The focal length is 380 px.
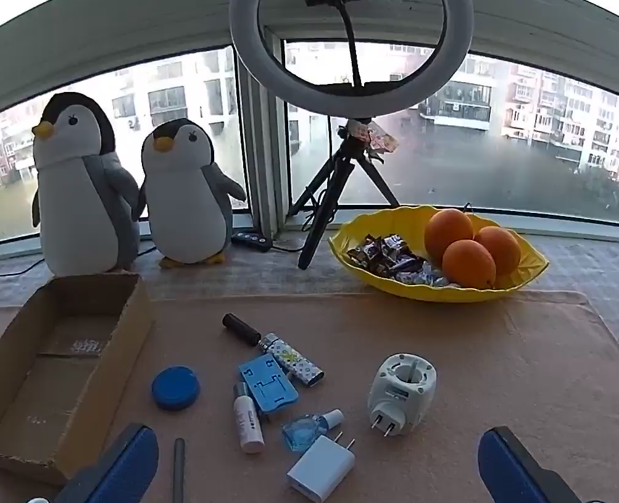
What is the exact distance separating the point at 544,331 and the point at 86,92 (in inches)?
30.38

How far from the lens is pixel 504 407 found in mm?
322

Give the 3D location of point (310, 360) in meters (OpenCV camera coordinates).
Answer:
(0.001, 0.114, 0.390)

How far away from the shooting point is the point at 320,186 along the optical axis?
1.896 ft

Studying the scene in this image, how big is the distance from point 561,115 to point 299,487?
2.348ft

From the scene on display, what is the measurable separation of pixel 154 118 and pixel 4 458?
0.520 metres

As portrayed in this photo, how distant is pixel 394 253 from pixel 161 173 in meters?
0.339

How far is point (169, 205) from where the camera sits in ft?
1.688

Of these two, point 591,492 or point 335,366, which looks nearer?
point 591,492

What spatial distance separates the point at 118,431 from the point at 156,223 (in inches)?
12.19

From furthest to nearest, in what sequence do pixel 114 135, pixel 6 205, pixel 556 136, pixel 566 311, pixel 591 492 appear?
pixel 6 205, pixel 556 136, pixel 114 135, pixel 566 311, pixel 591 492

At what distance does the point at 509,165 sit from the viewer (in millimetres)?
618

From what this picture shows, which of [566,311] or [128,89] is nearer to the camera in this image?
[566,311]

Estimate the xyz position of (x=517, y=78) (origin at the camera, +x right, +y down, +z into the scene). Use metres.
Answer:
(0.344, -0.311, 0.535)

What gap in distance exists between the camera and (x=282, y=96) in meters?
0.434

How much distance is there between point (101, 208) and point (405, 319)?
0.455m

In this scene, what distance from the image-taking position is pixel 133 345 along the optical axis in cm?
38.7

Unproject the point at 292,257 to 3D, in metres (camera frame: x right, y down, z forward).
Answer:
(-0.025, 0.009, 0.572)

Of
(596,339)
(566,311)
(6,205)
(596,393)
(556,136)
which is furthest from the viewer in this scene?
(6,205)

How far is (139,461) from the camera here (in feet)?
0.283

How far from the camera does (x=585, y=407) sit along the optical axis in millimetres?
308

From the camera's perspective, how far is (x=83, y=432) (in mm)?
263

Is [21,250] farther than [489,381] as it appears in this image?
Yes
